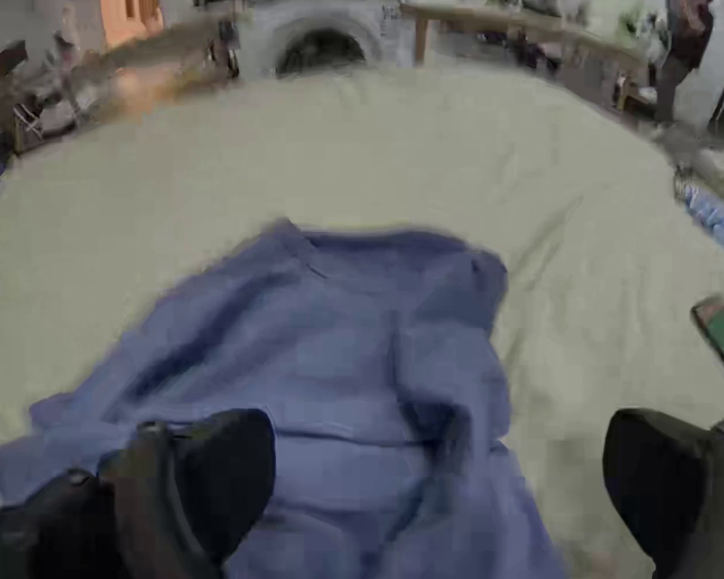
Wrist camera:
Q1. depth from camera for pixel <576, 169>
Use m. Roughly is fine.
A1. 0.43 meters

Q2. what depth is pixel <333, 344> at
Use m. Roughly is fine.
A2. 0.24 meters

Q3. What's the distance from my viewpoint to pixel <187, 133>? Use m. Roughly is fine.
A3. 0.52 meters

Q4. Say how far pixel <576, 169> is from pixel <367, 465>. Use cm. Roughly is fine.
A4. 51 centimeters

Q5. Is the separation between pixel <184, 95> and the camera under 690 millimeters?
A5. No

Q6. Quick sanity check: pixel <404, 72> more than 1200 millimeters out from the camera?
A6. No

